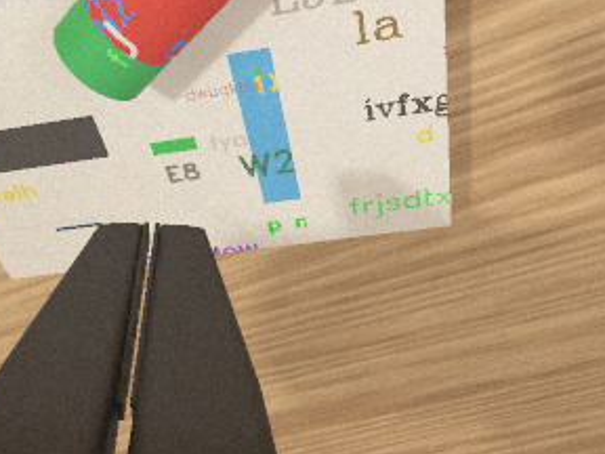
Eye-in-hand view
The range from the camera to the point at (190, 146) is 19.5 cm.
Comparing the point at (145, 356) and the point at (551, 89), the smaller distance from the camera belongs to the point at (145, 356).
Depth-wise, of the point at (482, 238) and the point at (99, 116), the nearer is the point at (99, 116).
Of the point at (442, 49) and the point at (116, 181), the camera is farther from the point at (116, 181).
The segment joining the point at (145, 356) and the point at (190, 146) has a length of 12.4 cm.
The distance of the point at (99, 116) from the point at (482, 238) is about 15.9 cm.
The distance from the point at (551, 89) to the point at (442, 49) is 6.7 cm.
